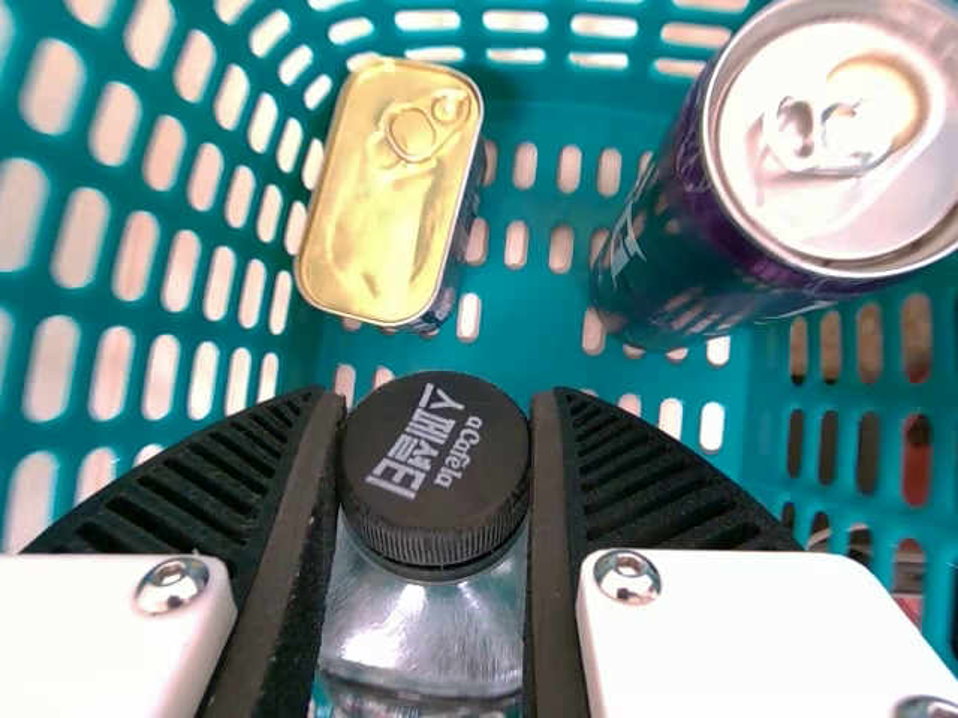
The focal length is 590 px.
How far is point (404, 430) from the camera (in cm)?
11.4
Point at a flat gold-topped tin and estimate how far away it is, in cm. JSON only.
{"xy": [391, 189], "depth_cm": 22.0}
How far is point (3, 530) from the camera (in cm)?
13.5
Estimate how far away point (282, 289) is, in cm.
23.5
